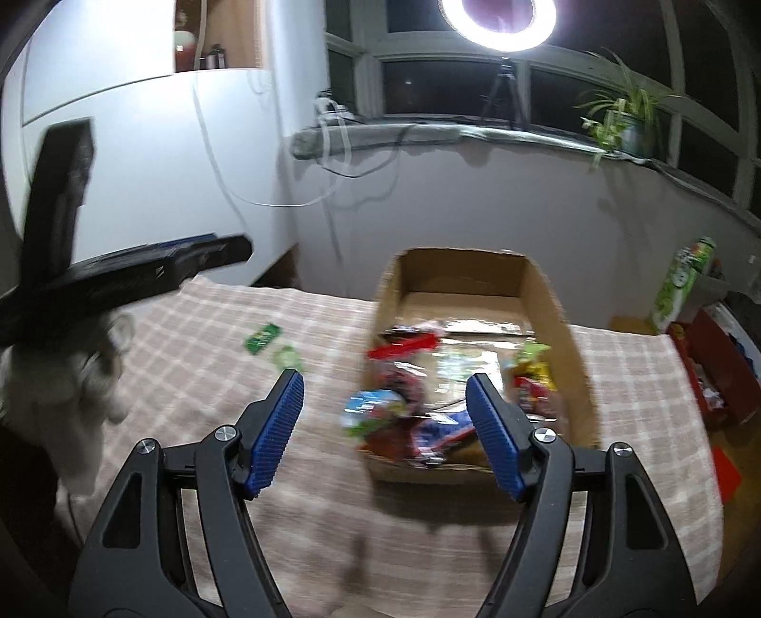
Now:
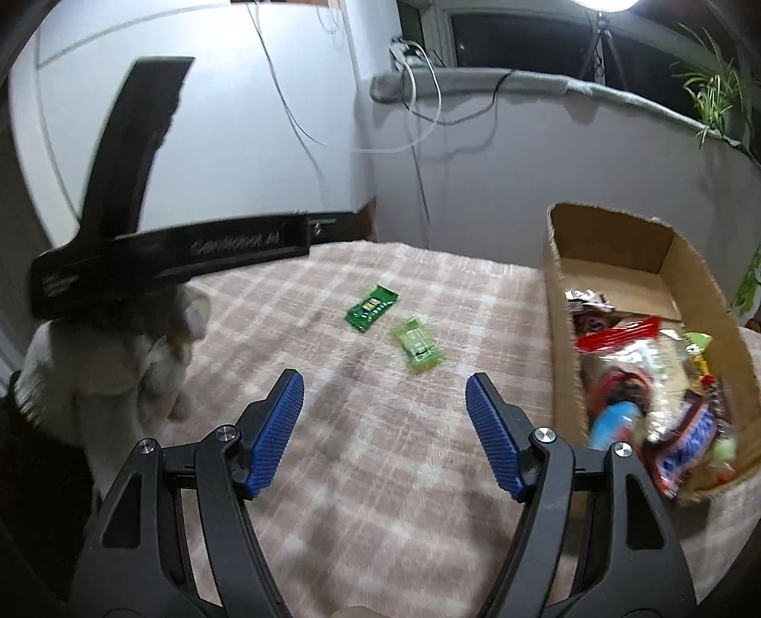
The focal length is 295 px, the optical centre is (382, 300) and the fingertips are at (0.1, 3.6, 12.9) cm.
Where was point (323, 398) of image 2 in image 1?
[225, 398]
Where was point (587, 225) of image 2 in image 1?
[441, 263]
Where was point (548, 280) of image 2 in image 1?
[379, 311]
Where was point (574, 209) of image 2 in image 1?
[425, 252]
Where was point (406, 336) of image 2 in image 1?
[281, 356]
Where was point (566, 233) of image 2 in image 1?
[421, 272]
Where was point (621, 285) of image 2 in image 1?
[472, 311]
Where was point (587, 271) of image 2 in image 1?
[439, 301]
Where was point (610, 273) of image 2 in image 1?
[464, 301]
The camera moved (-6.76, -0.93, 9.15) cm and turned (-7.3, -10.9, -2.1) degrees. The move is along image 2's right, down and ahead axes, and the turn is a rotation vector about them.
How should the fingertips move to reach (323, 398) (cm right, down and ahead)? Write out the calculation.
Match in image 1: (225, 398)
Lens distortion: too large to triangulate
Depth: about 19.5 cm
Right of the camera: about -4.2 cm
Down from the camera: about 6.8 cm
Offset = (right, down, depth) - fingertips = (-4.2, 6.8, 19.5) - (0.1, 3.6, 12.9) = (-4.3, 3.2, 6.6) cm
Between the fingers? no
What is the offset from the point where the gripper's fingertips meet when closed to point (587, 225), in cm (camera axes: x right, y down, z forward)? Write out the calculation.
Match in image 1: (441, 263)
Lens distortion: too large to triangulate
Depth: about 23.0 cm
Right of the camera: about 20.1 cm
Down from the camera: about -7.4 cm
Offset = (right, down, depth) - fingertips = (20.1, -7.4, 23.0) - (0.1, 3.6, 12.9) = (20.0, -11.0, 10.1) cm
Between the fingers? no
